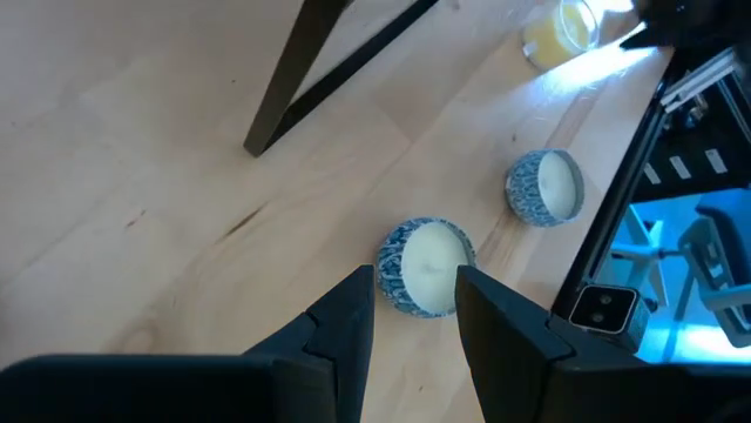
Input: Is it a move to the right to line the TCP up with the blue-patterned candle tin seen at (425, 267)? Reply YES or NO.
Output: YES
Input: How far forward is the blue-patterned candle tin seen at (425, 267), measured from the fingertips along where the gripper points? Tell me briefly.
Output: 11.1 cm forward.
